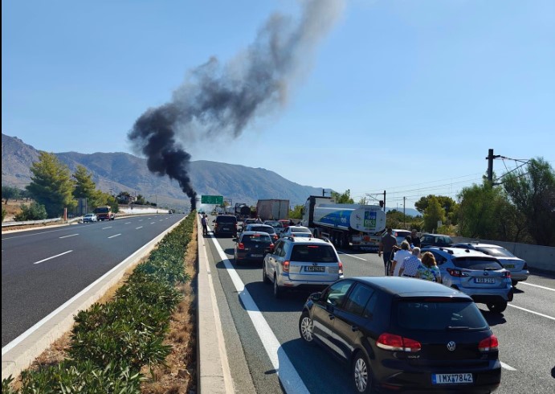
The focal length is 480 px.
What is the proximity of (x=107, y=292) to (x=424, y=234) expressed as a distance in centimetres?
2334

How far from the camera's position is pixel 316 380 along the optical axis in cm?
641

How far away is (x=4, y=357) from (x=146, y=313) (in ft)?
6.41

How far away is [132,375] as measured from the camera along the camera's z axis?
16.0ft

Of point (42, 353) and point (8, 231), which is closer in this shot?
point (42, 353)

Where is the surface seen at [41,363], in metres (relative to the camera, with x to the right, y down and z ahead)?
(-3.35, 2.35, 6.76)

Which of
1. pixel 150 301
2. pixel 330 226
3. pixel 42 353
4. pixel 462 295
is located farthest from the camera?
pixel 330 226

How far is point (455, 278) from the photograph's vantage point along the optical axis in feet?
37.6

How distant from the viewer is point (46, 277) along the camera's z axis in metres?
14.6

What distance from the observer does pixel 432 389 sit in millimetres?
5355

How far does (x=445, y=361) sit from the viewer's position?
17.9 ft

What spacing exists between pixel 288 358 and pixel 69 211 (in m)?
76.3

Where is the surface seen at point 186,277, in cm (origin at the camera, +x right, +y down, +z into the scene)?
(-236, 208, 1241)

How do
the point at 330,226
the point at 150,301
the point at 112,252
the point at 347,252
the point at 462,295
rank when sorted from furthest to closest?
1. the point at 330,226
2. the point at 347,252
3. the point at 112,252
4. the point at 150,301
5. the point at 462,295

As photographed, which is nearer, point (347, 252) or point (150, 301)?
point (150, 301)

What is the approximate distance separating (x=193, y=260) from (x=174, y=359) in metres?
12.8

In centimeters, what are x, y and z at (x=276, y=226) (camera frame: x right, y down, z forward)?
(-7, 249, 4038)

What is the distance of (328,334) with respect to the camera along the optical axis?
7.05 meters

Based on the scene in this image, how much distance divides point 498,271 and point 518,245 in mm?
16409

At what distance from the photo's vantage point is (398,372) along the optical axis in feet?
17.6

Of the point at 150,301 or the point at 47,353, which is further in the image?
the point at 150,301

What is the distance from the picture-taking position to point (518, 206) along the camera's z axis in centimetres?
3156

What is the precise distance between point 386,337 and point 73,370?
3.36m
